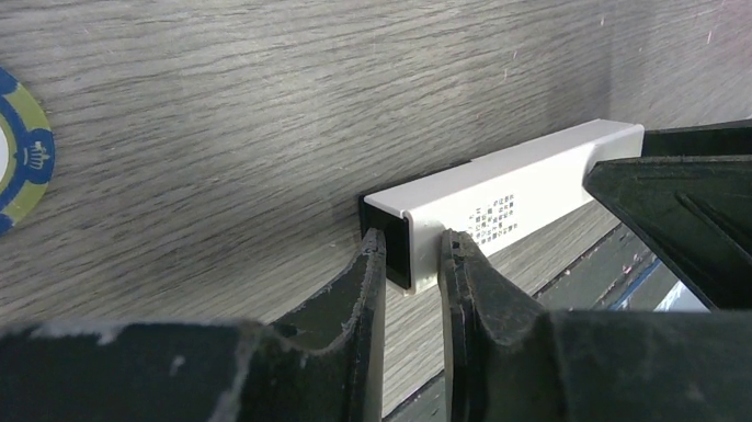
The poker chip, left or right of the fingertips, and how much in cm? Return JSON. Use signs: + is right. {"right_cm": -7.7}
Please report the distance between the lens and the poker chip. [cm] Return JSON. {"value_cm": 8.9}
